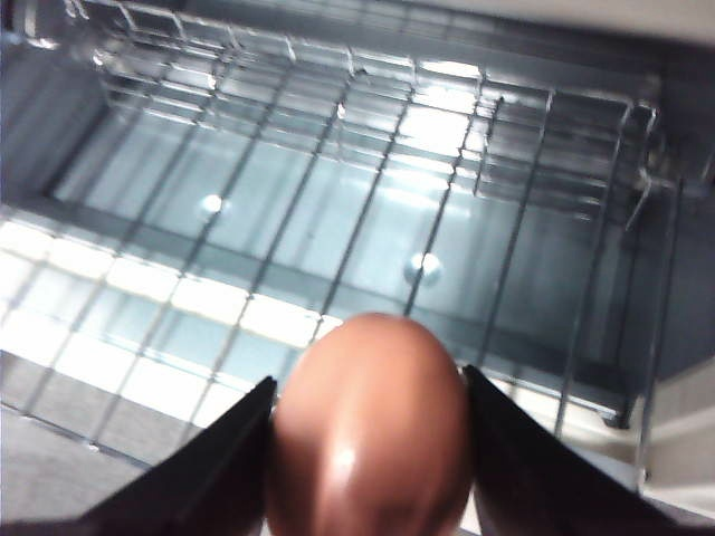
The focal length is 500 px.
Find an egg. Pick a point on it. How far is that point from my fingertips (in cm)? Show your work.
Where the fingertips would meet: at (370, 387), depth ~ 12.3 cm
Egg: at (369, 460), depth ~ 8.2 cm
Ahead = object depth - fingertip depth = 8.2 - 12.3 = -4.1 cm
Right of the fingertips ~ -0.1 cm
Down from the fingertips ~ 0.2 cm
Straight-line distance = sqrt(ahead**2 + right**2 + down**2) = sqrt((-4.1)**2 + (-0.1)**2 + 0.2**2) = 4.1 cm
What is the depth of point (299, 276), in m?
0.22
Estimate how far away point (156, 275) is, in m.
0.20
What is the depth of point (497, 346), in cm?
19.3
